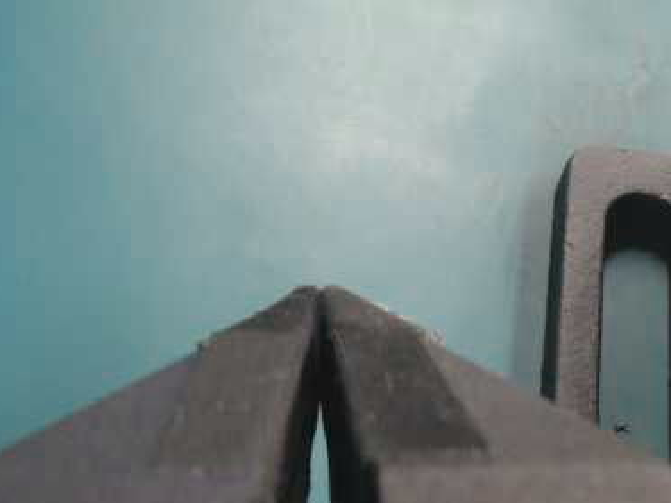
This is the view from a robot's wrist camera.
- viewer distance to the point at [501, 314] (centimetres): 23.8
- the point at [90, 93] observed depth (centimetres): 26.7
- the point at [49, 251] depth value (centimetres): 23.8
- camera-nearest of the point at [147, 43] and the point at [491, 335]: point at [491, 335]
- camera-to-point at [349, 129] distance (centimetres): 26.7
